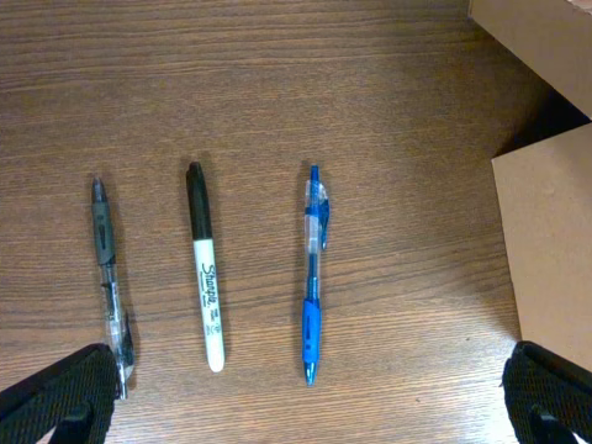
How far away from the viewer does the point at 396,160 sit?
0.895 feet

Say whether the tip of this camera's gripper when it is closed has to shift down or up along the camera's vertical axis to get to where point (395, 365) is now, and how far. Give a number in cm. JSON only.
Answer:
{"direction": "down", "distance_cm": 6.4}

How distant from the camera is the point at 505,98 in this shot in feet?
0.897

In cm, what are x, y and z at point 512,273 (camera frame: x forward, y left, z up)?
(26.8, -15.0, -3.5)

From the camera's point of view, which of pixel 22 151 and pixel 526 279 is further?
pixel 22 151

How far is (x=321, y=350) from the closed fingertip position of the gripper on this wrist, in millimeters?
183

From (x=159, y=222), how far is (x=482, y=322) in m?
0.231

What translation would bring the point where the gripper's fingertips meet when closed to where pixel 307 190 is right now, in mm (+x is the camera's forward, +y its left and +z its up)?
(174, -4, 55)

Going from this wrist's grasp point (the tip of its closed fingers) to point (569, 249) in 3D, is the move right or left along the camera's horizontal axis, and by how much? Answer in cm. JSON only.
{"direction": "right", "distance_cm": 14.1}

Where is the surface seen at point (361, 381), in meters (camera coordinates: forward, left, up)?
(0.269, -0.045, -0.108)

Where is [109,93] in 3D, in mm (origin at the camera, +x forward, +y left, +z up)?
(274, 125, 86)

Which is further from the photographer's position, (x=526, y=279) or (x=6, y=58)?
(x=6, y=58)

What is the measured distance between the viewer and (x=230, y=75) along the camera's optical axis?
27.5cm

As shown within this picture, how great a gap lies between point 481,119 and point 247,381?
242 mm

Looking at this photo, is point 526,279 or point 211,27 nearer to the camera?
point 526,279

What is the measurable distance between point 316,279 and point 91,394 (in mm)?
187

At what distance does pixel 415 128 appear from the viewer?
0.896ft

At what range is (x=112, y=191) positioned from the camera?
0.894ft

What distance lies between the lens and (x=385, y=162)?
0.895ft

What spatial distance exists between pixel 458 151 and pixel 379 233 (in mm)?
80

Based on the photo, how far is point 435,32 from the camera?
10.82 inches

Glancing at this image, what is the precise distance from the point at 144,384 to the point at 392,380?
166 millimetres

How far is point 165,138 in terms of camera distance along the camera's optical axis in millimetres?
273

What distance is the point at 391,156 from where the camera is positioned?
10.74 inches

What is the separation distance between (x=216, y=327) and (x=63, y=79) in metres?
0.194
